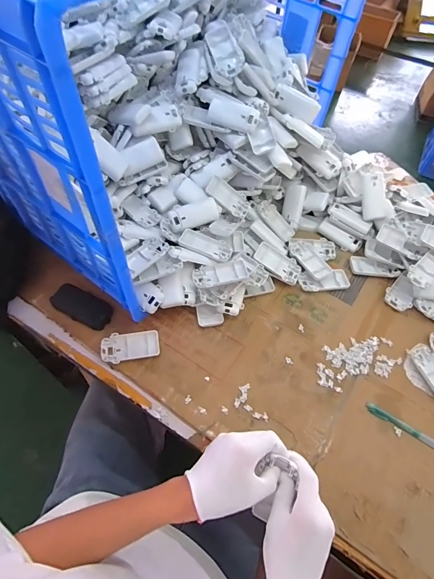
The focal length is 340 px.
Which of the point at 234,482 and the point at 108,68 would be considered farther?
the point at 108,68

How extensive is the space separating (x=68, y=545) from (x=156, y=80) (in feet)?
2.41

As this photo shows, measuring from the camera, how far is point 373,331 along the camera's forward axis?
623mm

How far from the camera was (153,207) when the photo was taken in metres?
0.64

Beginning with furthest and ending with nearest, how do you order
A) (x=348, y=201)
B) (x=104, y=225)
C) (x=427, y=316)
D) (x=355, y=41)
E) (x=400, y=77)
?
(x=400, y=77)
(x=355, y=41)
(x=348, y=201)
(x=427, y=316)
(x=104, y=225)

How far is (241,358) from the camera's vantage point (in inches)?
23.16

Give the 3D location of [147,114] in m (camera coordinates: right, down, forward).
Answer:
(-0.119, -0.298, 0.586)

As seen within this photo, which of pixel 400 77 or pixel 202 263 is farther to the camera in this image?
pixel 400 77

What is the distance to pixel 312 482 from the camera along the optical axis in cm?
39.1

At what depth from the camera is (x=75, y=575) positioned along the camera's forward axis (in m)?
0.35

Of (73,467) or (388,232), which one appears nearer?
(73,467)

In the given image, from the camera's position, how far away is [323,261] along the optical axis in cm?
67.3

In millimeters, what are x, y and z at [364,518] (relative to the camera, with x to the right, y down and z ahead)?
(204, 315, 473)

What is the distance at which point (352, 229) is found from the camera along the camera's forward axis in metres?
0.70

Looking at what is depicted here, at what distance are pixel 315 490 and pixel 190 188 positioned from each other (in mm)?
517

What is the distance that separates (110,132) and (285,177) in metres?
0.36

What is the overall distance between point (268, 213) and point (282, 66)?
294 mm

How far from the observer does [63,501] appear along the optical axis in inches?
21.62

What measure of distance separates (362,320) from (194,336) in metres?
0.31

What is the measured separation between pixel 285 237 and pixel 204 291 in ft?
0.74

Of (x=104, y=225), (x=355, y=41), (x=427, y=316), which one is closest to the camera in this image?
(x=104, y=225)

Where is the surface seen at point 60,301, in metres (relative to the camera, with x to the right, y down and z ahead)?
(-0.275, 0.022, 0.602)

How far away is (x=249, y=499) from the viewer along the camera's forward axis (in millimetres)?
390
